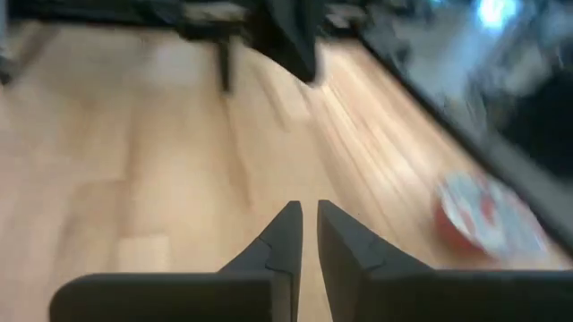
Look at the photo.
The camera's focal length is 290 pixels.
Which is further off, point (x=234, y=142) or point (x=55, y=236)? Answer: point (x=234, y=142)
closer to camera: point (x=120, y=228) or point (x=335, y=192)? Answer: point (x=120, y=228)
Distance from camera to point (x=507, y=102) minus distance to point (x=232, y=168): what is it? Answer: 61.3 inches
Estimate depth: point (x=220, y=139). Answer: 16.1 inches
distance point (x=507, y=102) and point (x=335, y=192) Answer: 84.9 inches
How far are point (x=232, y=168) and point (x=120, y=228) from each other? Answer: 5.6 inches
